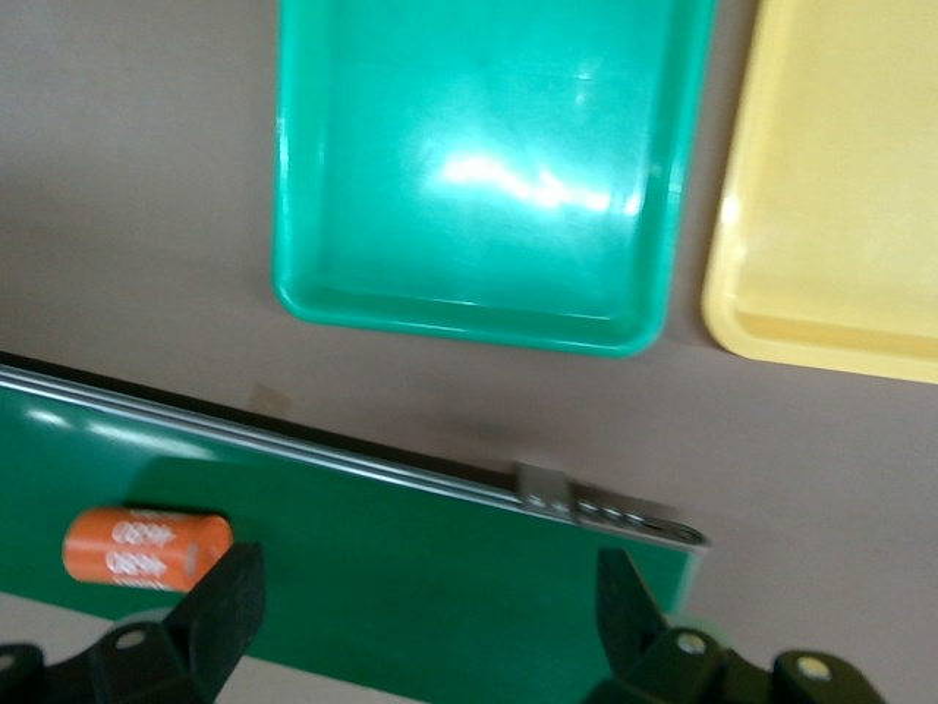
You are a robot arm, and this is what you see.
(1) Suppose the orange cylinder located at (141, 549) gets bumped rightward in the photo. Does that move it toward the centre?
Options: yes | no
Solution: yes
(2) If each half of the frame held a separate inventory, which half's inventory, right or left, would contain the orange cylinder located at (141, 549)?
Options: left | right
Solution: left
